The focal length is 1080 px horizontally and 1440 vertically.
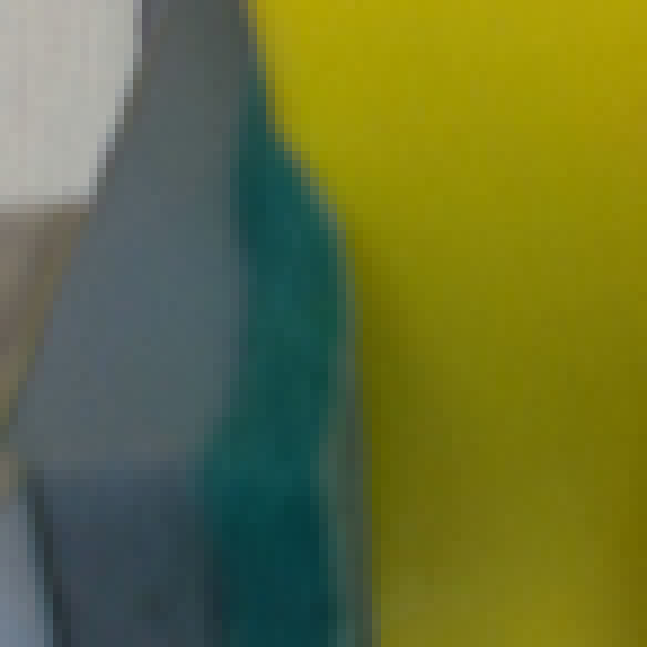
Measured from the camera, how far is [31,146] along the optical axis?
0.909ft

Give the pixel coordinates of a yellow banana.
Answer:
(518, 181)

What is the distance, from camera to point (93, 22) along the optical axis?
26.7 cm

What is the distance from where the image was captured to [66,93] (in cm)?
27.3

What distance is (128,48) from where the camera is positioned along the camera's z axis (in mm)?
268

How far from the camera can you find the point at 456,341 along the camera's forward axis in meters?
0.062

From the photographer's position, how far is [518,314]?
0.062 meters

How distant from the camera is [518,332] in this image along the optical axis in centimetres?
6.2

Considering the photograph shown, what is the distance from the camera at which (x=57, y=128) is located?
276mm
